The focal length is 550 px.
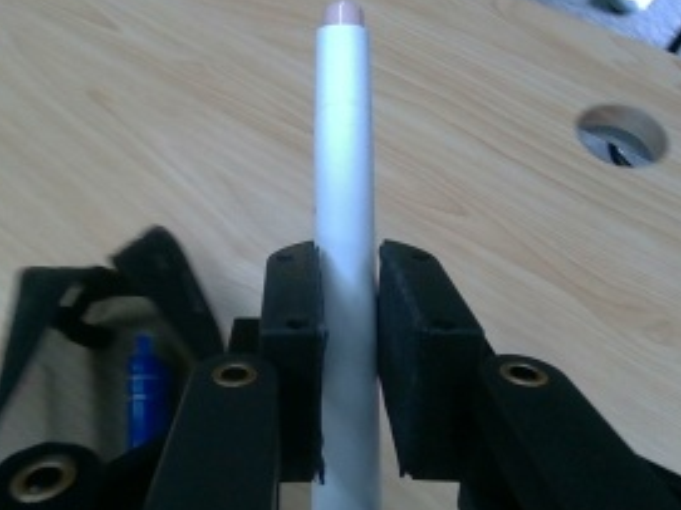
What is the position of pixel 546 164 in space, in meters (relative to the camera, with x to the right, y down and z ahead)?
(0.114, -0.050, 0.317)

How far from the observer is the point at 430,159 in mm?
317

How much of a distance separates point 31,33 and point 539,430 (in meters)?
0.433

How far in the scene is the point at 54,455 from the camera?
5.9cm

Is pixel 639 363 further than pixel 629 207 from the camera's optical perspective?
No

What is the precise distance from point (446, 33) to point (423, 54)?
27mm

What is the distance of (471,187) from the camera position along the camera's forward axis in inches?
12.09

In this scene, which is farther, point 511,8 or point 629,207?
point 511,8

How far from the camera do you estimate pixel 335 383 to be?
0.092 metres

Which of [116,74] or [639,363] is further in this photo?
[116,74]

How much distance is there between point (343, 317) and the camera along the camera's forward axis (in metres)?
0.096

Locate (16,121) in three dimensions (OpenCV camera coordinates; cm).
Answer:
(-20.4, -8.4, 32.8)

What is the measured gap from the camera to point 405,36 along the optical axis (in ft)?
1.230

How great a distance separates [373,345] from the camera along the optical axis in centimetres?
9.7

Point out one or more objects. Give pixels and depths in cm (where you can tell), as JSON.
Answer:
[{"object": "blue pen", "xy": [141, 383]}, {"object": "white pen", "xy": [345, 204], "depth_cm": 10.2}]

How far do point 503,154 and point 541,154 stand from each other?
21mm

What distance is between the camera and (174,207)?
0.295 meters

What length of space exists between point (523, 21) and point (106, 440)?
0.364 m
